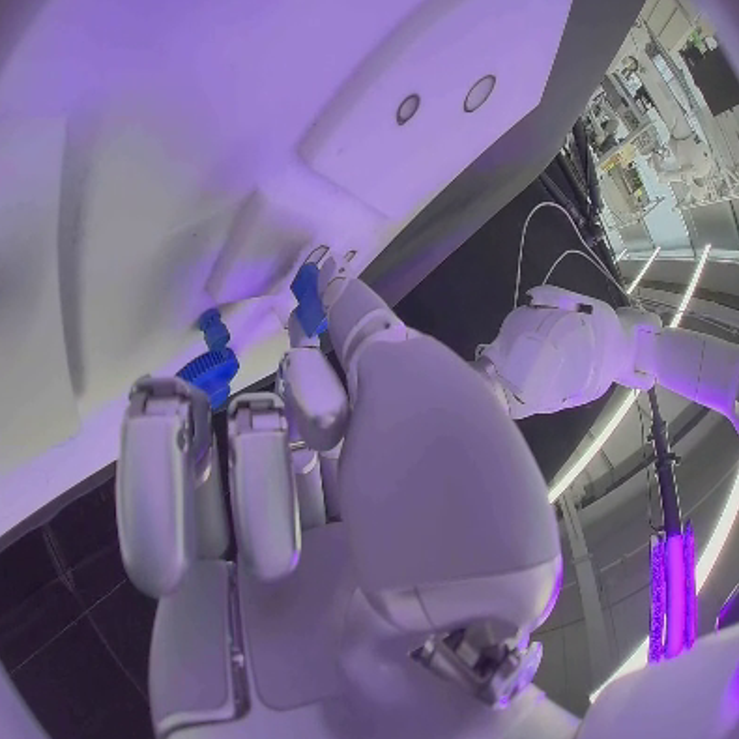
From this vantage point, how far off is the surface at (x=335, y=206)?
Depth: 12.0 centimeters.
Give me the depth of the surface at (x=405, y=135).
About 9.9 centimeters.
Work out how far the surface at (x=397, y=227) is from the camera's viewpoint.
I'd estimate 20.6 centimeters.
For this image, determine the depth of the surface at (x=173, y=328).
That's 10.2 centimeters.
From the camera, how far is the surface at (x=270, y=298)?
The depth is 15.8 centimeters.
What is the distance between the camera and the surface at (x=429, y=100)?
Its depth is about 8.4 centimeters.
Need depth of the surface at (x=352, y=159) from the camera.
Approximately 9.3 centimeters.
